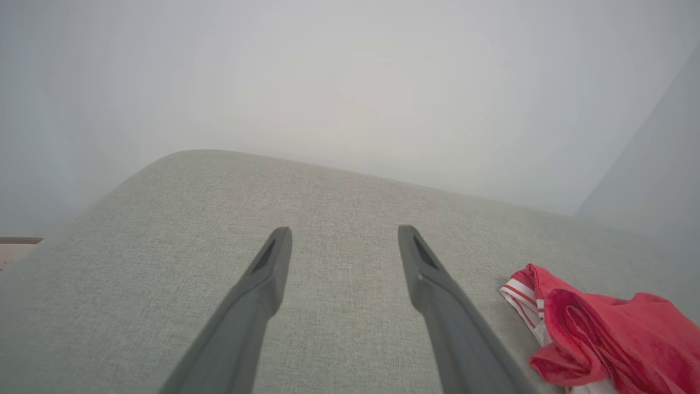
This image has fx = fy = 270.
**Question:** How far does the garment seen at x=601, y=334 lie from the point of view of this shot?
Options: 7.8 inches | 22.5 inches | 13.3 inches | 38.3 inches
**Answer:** 7.8 inches

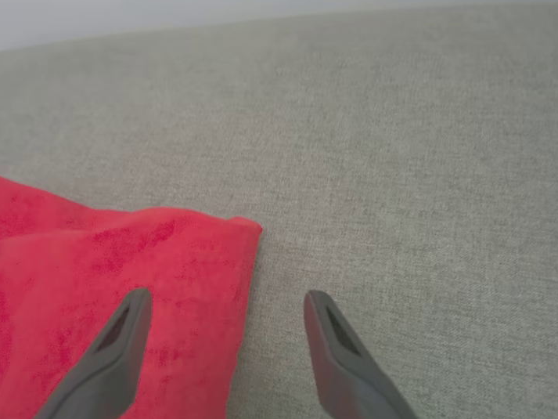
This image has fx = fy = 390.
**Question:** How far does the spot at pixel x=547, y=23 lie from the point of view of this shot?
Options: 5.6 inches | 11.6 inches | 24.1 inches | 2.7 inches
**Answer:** 11.6 inches

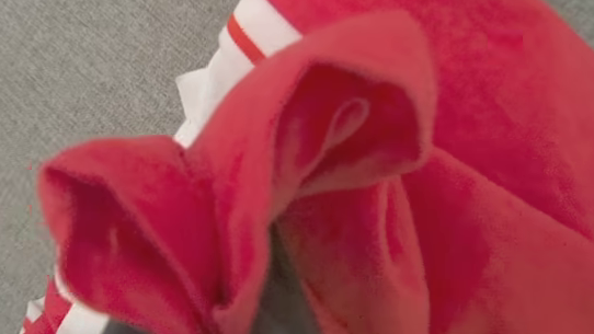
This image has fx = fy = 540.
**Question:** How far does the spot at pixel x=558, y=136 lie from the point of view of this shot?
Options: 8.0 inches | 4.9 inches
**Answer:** 4.9 inches

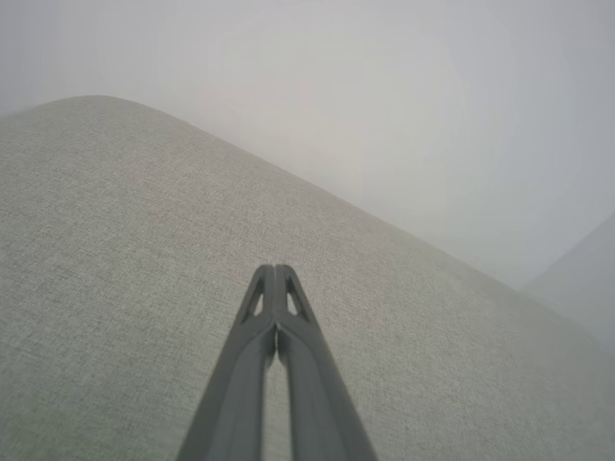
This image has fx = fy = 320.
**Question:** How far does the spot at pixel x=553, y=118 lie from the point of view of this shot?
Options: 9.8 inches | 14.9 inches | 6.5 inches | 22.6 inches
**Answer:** 22.6 inches

